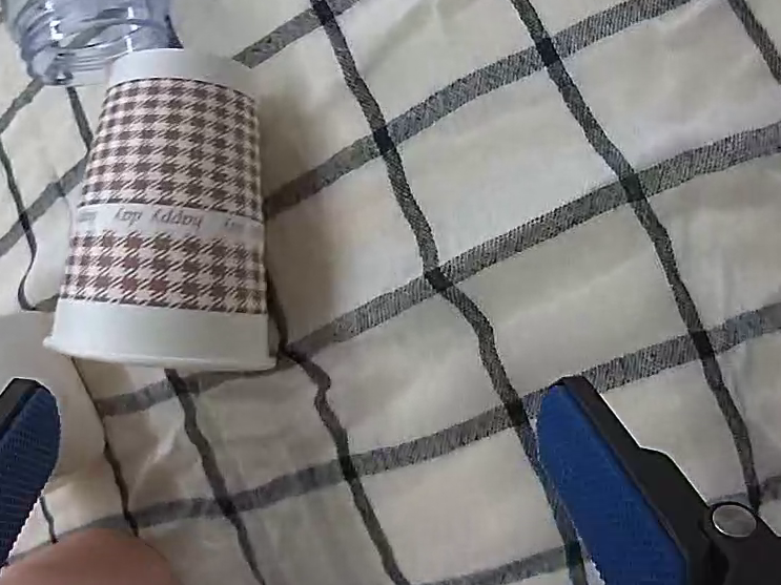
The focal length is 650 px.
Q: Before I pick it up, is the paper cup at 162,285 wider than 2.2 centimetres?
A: yep
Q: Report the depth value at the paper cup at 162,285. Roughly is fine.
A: The paper cup at 162,285 sits about 17 centimetres away.
